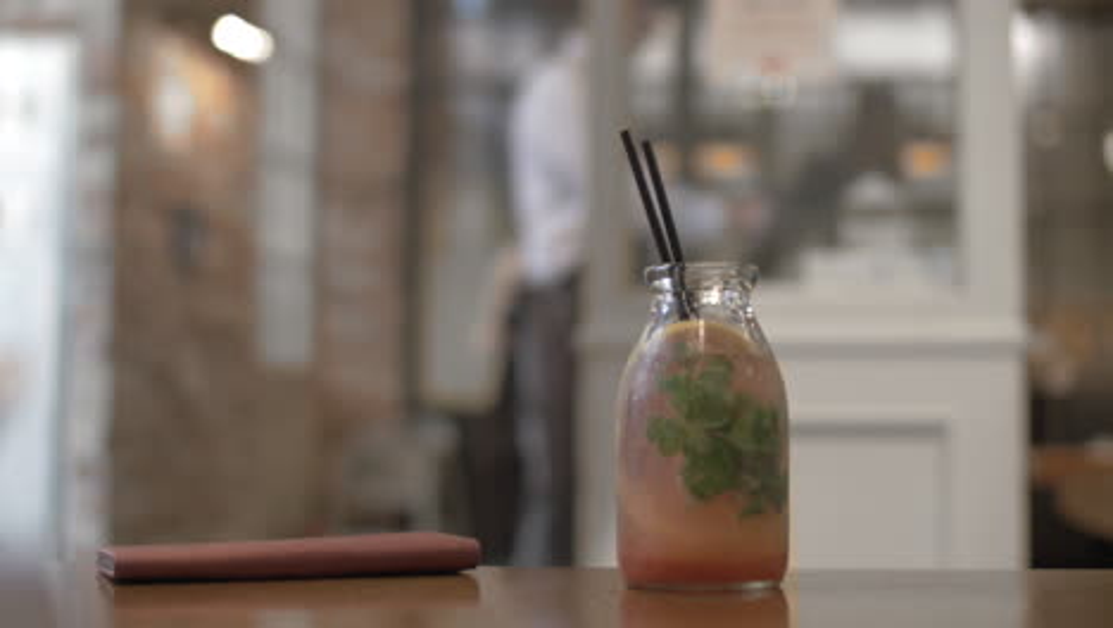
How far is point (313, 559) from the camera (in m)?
1.079
